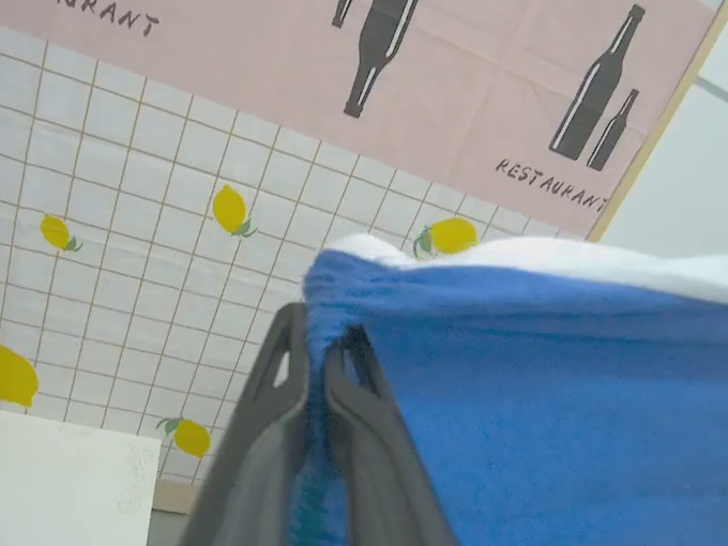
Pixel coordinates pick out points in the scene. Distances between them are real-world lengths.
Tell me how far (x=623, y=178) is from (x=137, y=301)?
635mm

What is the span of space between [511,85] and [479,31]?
7.3cm

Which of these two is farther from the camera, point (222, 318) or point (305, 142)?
point (222, 318)

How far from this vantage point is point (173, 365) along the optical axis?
656 mm

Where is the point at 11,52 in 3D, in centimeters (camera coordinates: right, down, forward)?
(-34.1, -21.5, 46.6)

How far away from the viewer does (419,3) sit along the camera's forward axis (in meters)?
0.561

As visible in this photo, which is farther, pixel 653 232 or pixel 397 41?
pixel 653 232

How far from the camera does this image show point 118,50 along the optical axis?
0.494 m

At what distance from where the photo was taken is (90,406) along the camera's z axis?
0.651 meters

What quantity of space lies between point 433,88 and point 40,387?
23.80 inches

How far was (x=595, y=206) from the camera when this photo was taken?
725mm

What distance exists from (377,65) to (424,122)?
0.280 feet

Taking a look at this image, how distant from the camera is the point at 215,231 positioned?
59.8cm

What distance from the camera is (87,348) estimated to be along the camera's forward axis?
61.4 cm

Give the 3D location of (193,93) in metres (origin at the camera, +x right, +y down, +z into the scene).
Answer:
(-0.178, -0.188, 0.531)

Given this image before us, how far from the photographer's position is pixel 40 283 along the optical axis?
566 millimetres

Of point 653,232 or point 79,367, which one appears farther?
point 653,232

